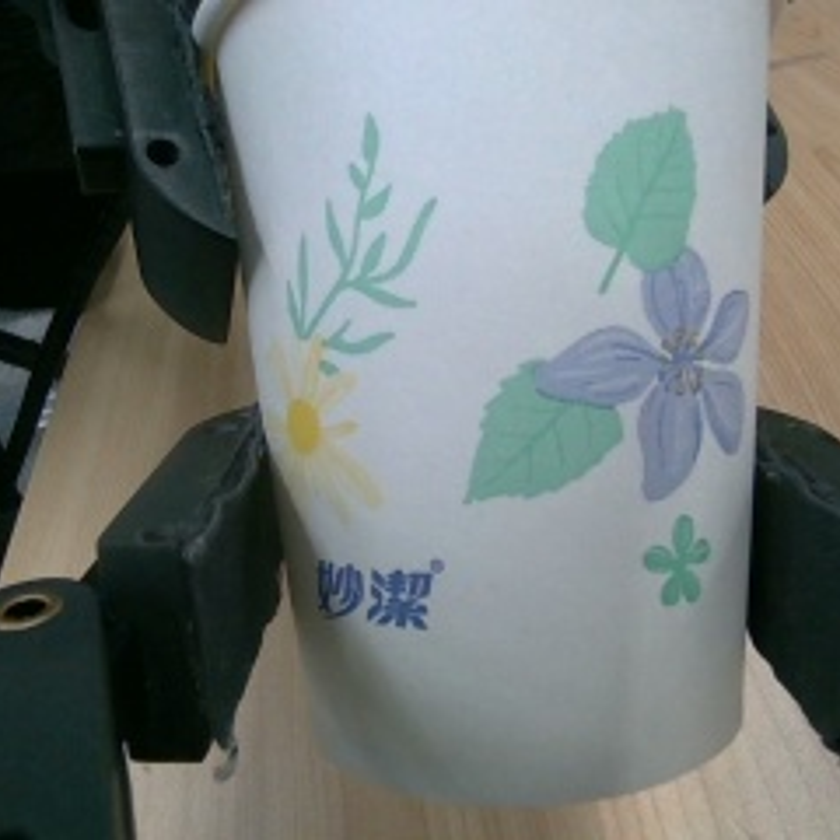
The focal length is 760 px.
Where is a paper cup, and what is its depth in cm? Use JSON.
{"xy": [495, 152], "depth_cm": 6.2}
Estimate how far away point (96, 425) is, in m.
0.304
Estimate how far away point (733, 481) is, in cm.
7.5
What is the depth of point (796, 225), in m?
0.309
